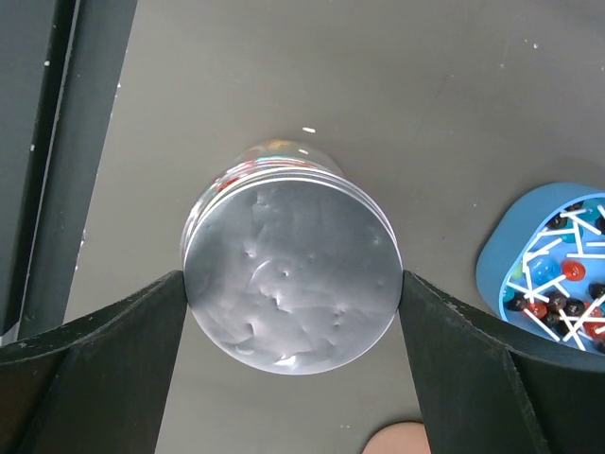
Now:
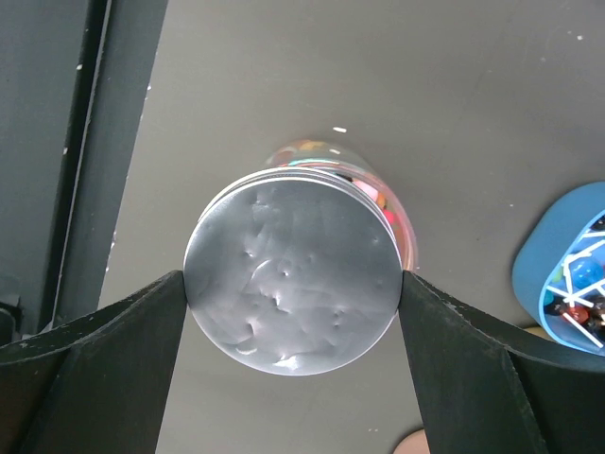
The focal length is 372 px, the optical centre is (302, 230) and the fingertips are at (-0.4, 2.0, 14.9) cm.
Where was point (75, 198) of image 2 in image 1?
[43, 195]
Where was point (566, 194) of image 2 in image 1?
[526, 193]
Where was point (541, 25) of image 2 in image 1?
[499, 32]
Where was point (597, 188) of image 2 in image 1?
[554, 189]
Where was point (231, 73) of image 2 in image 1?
[199, 73]
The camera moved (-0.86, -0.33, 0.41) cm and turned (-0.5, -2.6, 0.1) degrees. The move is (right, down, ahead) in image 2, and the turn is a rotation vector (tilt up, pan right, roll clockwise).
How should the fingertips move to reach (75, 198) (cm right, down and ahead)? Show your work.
Same point in image 1: (43, 195)
Lens distortion: small
Without the rotation = (43, 195) rotated by (0.5, 2.6, -0.1) degrees = (67, 193)
Disparity in x = 67 - 75 = -8 px, too small to triangulate
Depth by eye ≈ 25.4 cm
Right of the camera ≈ -15.7 cm
Down from the camera ≈ -2.2 cm
Offset = (right, down, depth) - fingertips = (-15.7, -2.2, 25.4) - (-0.4, 2.0, 14.9) = (-15.3, -4.2, 10.5) cm
If I closed now, would that point be between the fingertips? no
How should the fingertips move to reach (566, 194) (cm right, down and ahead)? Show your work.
Same point in image 1: (526, 193)
Lens distortion: small, but the shift is too small to rely on once the turn is undone
Depth by eye ≈ 23.1 cm
Right of the camera ≈ 16.7 cm
Down from the camera ≈ -2.3 cm
Offset = (right, down, depth) - fingertips = (16.7, -2.3, 23.1) - (-0.4, 2.0, 14.9) = (17.1, -4.3, 8.2) cm
If I closed now, would that point be between the fingertips? no
